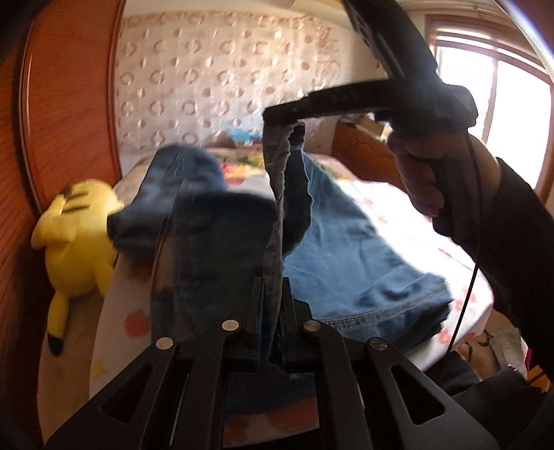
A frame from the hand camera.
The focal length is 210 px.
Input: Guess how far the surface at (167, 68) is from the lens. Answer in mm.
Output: 1296
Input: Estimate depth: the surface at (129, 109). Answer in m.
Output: 1.404
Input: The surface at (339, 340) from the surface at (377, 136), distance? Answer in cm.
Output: 200.2
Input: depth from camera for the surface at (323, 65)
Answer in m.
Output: 1.628
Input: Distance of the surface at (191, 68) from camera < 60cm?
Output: No.
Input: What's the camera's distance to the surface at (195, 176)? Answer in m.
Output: 0.353
